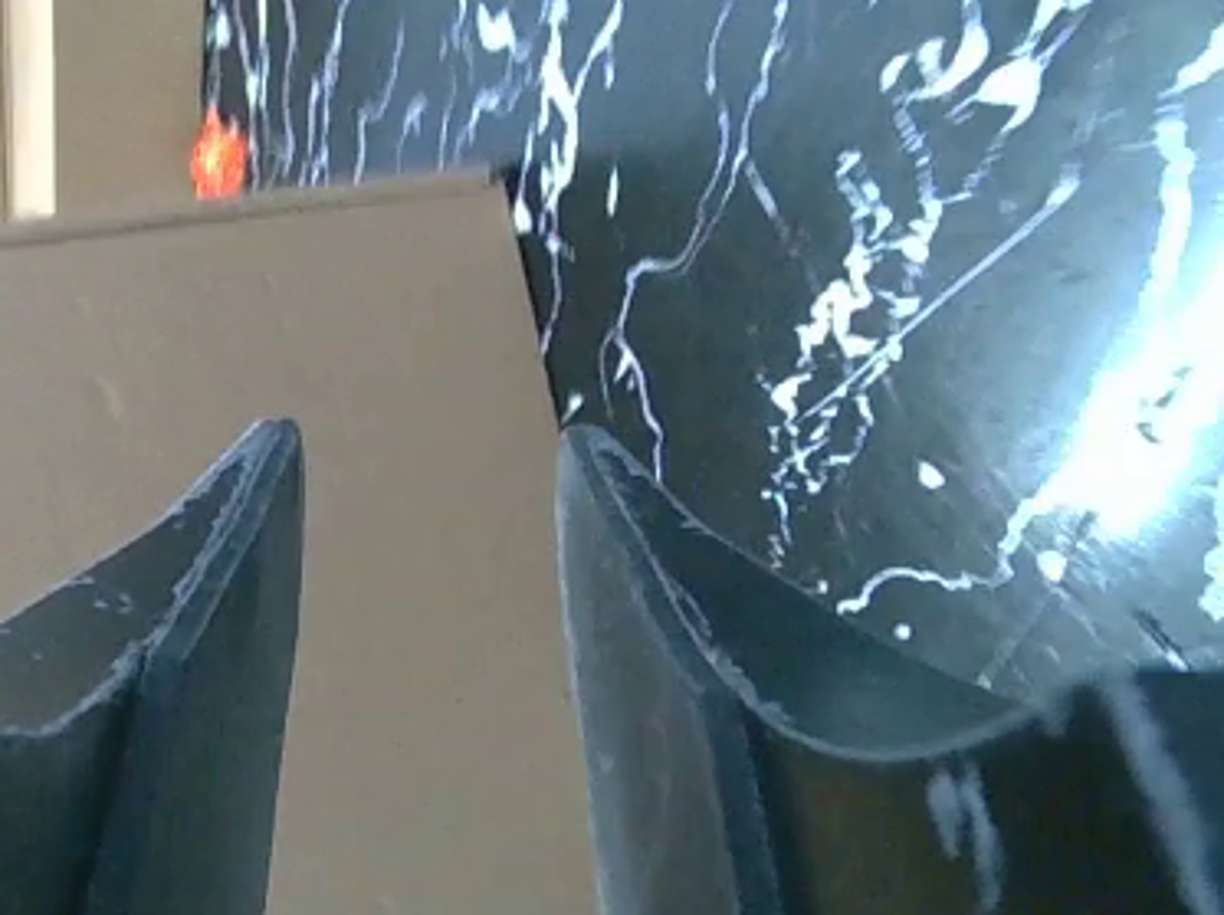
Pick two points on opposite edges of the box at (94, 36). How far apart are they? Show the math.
Real span ≈ 7.9 cm
Edge pixels: (8, 36), (201, 36)
Apparent span = 201 − 8 = 193 px
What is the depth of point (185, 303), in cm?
29.6
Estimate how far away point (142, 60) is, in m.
0.496
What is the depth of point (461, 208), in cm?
33.7
